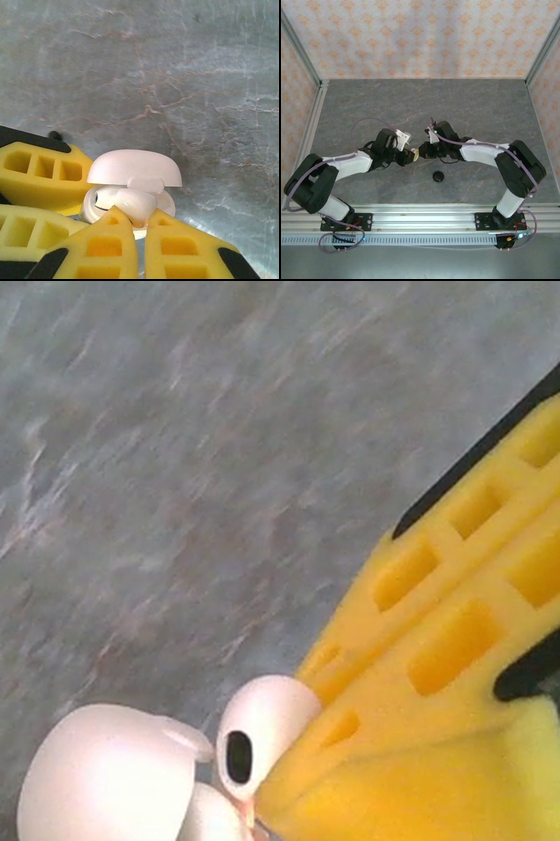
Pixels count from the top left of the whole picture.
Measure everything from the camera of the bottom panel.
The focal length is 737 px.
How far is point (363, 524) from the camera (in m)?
0.196
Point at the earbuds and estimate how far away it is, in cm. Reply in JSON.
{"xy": [262, 739], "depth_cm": 8.4}
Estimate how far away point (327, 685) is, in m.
0.092
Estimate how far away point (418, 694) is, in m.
0.075
